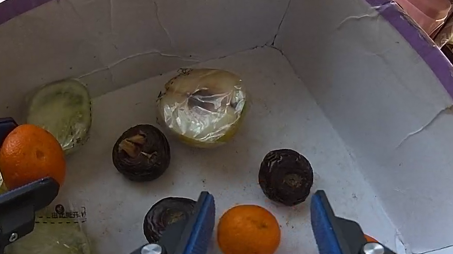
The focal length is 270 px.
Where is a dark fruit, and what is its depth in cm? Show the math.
Position in the image: (285, 177)
Endpoints: (260, 167), (311, 185)
Apparent size = sqrt((311 - 260)^2 + (185 - 167)^2) = 54 px
Physical size: about 3.8 cm
Depth = focal length * physical size / apparent size = 270 * 3.8 / 54 = 19.0 cm
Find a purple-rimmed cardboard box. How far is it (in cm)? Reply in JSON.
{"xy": [347, 83], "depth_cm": 20.8}
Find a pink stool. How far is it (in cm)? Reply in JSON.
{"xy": [428, 7], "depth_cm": 72.5}
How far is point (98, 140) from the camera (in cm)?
18.3
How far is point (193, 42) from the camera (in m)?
0.21
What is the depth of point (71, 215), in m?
0.15
